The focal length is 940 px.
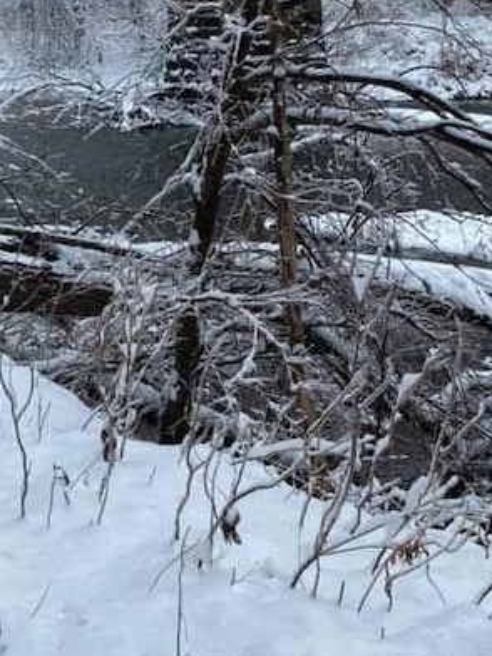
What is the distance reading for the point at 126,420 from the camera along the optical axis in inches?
122

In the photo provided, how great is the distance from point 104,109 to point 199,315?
186 cm

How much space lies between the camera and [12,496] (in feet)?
8.81

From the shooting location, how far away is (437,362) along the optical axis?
2785 millimetres

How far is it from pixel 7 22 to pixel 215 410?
4564 mm

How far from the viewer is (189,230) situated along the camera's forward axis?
16.1 feet

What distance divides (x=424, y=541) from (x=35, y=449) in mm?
1298

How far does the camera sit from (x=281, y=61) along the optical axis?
429cm

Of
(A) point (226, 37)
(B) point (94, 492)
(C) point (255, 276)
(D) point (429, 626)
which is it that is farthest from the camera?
(C) point (255, 276)

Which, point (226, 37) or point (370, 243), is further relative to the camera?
point (370, 243)

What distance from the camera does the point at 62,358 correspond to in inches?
187

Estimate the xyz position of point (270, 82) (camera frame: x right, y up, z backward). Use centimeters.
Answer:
(12, 117, -442)

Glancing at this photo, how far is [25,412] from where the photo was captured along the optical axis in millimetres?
3383

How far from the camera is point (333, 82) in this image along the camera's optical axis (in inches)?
174

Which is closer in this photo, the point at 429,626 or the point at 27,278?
the point at 429,626

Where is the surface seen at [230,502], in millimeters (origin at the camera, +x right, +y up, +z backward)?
(-40, -384, -2172)

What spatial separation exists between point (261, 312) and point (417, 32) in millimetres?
1772

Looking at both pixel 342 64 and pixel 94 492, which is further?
pixel 342 64

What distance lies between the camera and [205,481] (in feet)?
8.05

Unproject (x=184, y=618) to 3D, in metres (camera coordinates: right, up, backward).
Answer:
(-0.13, -0.58, -2.00)

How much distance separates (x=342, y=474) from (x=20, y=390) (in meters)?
1.60

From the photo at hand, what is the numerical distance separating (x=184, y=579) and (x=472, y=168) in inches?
400

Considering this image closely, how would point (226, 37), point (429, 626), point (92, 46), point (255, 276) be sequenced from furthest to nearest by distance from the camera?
1. point (92, 46)
2. point (255, 276)
3. point (226, 37)
4. point (429, 626)
